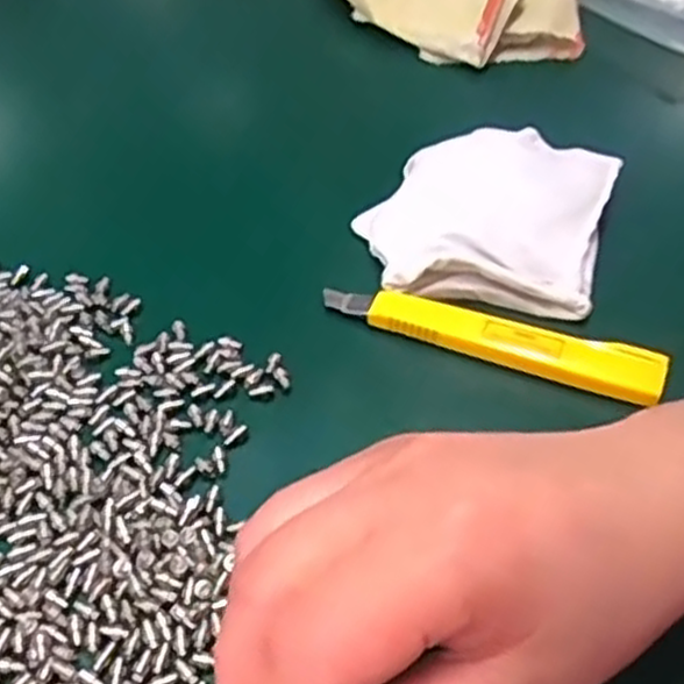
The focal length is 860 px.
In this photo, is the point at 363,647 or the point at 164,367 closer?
the point at 363,647

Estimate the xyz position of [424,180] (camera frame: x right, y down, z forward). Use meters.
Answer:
(0.035, -0.070, 0.376)

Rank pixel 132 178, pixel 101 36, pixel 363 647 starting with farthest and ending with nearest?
pixel 132 178, pixel 101 36, pixel 363 647

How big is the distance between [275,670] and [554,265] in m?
0.231

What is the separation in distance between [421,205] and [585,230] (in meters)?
0.069

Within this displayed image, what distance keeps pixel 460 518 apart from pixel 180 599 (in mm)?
133

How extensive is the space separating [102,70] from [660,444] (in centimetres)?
70.7

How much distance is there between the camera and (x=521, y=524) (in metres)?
0.179

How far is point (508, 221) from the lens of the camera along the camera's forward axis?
36.0cm

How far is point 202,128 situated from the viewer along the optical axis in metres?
0.777

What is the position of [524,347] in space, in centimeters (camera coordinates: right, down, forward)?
(6.9, 0.2, 33.2)

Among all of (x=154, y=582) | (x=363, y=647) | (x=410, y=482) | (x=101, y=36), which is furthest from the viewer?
(x=101, y=36)

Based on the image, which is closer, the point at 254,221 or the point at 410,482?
the point at 410,482

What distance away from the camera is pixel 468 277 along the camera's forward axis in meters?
0.354

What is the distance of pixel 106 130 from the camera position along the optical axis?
830mm

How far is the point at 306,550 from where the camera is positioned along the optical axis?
186mm

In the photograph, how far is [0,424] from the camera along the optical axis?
12.51 inches

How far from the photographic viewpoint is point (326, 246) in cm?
80.8

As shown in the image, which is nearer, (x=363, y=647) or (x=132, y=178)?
(x=363, y=647)

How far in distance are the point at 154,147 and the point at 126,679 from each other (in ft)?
2.116

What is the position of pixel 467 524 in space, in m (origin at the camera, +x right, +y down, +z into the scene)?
(0.025, 0.037, 0.175)

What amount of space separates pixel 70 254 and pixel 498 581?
33.17 inches

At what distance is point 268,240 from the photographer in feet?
2.733
